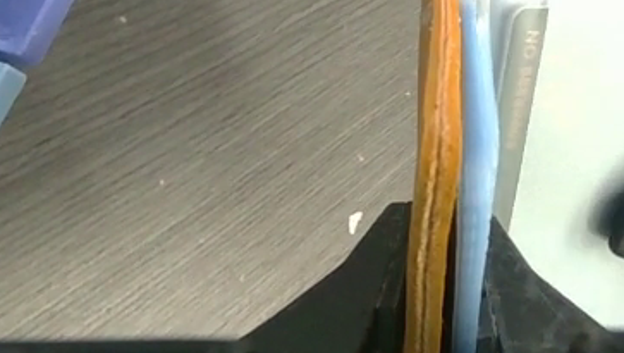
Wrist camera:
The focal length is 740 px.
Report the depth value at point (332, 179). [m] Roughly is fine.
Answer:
The depth is 0.31 m.
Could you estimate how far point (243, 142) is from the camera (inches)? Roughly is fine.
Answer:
11 in from the camera.
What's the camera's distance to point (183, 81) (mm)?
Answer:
Point (183, 81) sits about 258 mm away.
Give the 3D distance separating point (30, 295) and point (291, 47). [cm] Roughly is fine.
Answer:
~13 cm
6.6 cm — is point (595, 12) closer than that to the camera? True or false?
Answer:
False
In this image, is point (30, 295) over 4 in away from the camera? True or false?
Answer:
True
